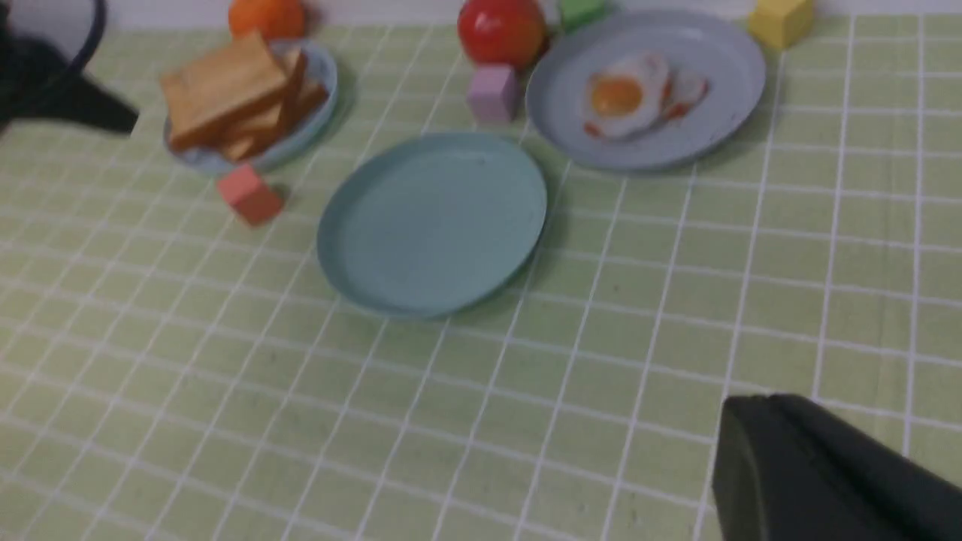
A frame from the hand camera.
Q1. bigger irl: the fried egg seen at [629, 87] or the lilac cube seen at [492, 92]?
A1. the fried egg

Q2. Is it left or right that the grey plate seen at [706, 46] needs to move in order to be horizontally centred in the image?
A2. left

Q3. in this photo, which way does the lilac cube seen at [492, 92] have to slide to end up at the grey plate seen at [706, 46]: right or left?
A3. right

Q4. Give the horizontal direction the fried egg has to move in to be centred in the image.
A4. left

